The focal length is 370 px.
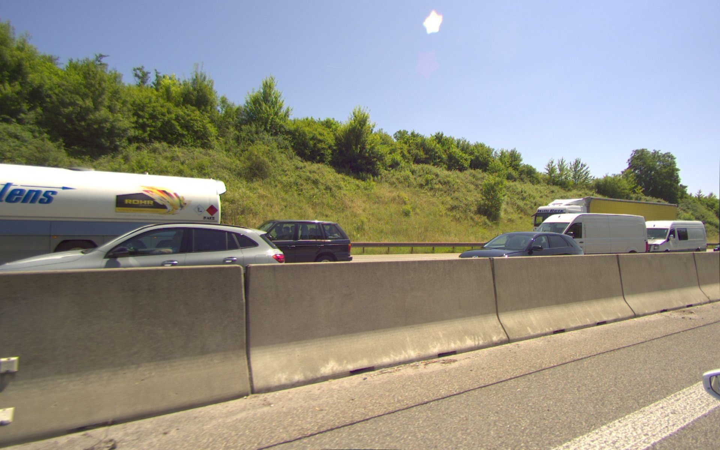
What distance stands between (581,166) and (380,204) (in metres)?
47.3

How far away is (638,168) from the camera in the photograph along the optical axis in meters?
71.5

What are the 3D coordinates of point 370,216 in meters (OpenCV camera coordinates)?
(0.68, -0.91, 31.27)

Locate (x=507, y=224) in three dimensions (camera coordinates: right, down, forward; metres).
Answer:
(15.54, -0.37, 39.77)

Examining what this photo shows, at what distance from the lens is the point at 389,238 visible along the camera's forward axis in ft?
88.0

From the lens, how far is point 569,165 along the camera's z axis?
60.6m

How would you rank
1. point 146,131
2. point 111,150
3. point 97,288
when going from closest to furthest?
point 97,288 → point 111,150 → point 146,131

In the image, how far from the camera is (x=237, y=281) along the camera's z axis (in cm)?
355

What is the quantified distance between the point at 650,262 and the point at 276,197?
25419 millimetres

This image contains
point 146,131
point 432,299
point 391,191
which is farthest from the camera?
point 391,191

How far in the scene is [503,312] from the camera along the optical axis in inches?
212

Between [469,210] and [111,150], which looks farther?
[469,210]

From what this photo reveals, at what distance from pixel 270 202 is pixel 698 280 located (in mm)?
24738

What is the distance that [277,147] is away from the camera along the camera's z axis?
1435 inches

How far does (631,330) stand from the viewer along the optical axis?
5.55m

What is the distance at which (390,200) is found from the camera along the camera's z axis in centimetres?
3635

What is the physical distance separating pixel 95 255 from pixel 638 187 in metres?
88.3

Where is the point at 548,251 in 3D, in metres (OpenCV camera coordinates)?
(3.19, 0.39, 6.34)

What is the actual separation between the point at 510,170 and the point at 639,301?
52016 millimetres

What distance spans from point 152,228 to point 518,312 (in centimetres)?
589

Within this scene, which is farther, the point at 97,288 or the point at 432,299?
the point at 432,299

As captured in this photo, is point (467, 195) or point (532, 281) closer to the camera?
point (532, 281)

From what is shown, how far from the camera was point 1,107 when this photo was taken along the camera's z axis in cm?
2440
